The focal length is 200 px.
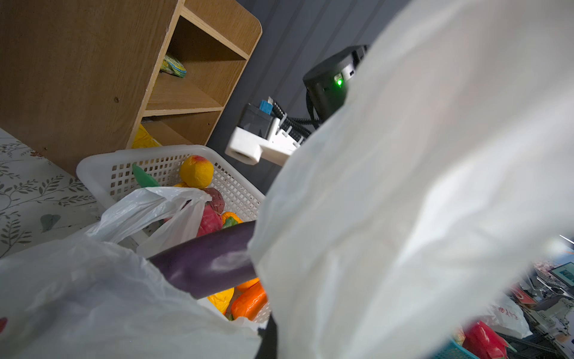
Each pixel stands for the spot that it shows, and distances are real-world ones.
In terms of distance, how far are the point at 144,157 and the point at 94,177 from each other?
8.3cm

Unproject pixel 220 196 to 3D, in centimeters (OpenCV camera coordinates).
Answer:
(-15.0, 3.4, 45.1)

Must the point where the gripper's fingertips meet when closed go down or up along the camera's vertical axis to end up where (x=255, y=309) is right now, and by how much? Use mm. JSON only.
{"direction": "down", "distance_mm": 144}

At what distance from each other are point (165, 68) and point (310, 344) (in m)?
0.599

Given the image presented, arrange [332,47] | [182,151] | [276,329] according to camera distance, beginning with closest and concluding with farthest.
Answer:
[276,329]
[182,151]
[332,47]

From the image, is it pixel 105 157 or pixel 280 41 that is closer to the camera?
pixel 105 157

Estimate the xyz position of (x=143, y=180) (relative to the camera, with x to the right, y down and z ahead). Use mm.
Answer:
(-227, 0, 317)

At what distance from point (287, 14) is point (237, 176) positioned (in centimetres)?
43.3

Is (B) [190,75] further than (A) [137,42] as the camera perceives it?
Yes

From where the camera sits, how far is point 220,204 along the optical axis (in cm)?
43.5

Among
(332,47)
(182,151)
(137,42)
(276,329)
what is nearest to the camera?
(276,329)

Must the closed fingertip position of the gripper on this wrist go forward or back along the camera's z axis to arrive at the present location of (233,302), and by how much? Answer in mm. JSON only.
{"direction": "forward", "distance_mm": 254}

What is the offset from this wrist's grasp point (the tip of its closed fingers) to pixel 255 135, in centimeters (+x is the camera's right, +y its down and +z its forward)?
(-2.9, -9.0, 9.5)

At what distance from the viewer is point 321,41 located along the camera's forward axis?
21.85 inches

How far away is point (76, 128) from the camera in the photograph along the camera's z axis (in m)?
0.326

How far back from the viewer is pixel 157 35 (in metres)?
0.269

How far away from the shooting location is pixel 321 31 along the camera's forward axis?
54.8 cm

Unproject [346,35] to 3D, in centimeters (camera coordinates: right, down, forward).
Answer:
(15.9, -36.4, 54.3)

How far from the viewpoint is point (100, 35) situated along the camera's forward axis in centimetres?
27.8

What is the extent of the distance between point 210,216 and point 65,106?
278mm

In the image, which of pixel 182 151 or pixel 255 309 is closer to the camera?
pixel 255 309

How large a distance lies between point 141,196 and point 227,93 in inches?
17.53

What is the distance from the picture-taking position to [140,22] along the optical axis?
26.7 centimetres

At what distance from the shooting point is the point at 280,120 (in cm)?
21.2

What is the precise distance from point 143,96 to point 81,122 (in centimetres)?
12.2

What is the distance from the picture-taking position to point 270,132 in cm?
19.4

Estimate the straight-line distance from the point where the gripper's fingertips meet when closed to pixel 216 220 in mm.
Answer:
276
